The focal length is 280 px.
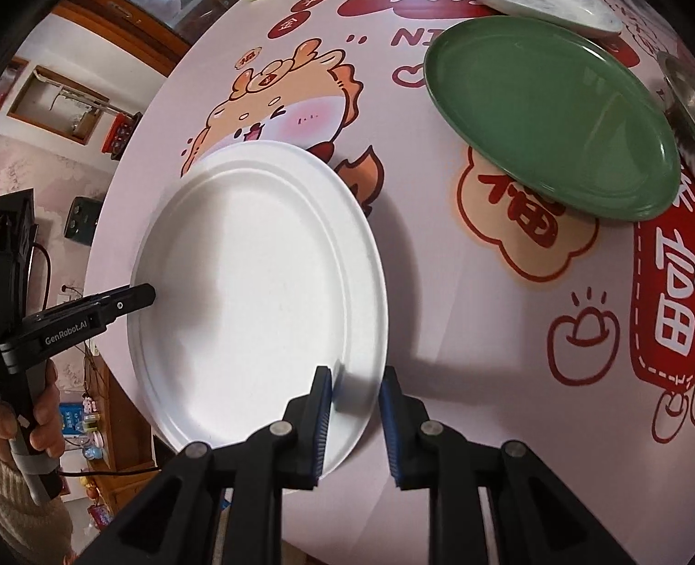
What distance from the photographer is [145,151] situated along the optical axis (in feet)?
0.94

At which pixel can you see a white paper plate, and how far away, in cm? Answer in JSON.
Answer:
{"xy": [260, 284], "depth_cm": 15.8}

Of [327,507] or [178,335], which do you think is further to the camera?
[178,335]

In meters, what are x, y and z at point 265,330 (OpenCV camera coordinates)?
(-0.047, 0.027, 0.154)

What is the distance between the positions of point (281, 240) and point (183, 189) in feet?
0.33

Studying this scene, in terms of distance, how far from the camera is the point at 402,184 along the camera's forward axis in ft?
0.47

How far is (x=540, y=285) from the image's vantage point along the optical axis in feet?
0.36

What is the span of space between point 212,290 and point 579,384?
22.3cm

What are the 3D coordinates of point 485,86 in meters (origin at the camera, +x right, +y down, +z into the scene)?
(0.082, -0.122, 0.125)

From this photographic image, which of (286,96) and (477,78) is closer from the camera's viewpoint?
(477,78)

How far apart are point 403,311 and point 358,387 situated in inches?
1.70

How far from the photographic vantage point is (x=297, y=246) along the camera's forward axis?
149 millimetres

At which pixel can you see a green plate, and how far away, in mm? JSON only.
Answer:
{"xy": [549, 119], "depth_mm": 111}

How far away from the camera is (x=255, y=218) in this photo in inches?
6.38

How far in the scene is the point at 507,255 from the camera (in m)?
0.12

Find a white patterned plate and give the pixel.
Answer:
[536,0]

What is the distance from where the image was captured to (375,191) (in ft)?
0.48

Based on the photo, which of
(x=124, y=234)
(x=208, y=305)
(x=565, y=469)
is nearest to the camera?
(x=565, y=469)

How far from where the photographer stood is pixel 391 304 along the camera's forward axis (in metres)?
0.14

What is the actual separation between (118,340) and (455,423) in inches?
13.56
